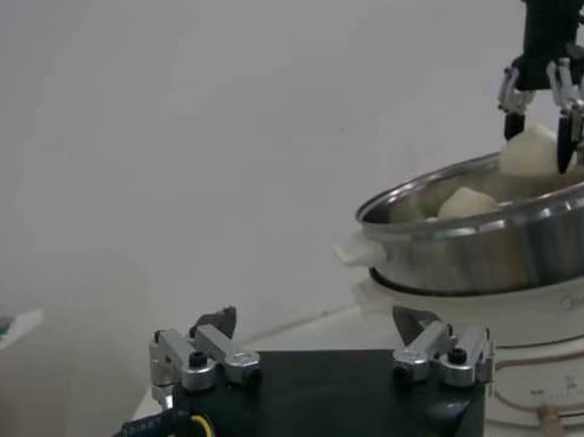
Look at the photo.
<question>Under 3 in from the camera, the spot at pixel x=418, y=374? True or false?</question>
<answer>False</answer>
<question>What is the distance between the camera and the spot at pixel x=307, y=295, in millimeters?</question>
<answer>Roughly 767 mm</answer>
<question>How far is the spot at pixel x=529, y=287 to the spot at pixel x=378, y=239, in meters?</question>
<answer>Roughly 0.140 m</answer>
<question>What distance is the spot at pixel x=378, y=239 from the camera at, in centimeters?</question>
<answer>Roughly 40.4 cm</answer>
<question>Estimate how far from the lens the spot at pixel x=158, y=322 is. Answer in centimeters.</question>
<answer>Roughly 76.0 cm</answer>
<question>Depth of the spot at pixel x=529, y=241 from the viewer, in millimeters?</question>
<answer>Roughly 316 mm</answer>
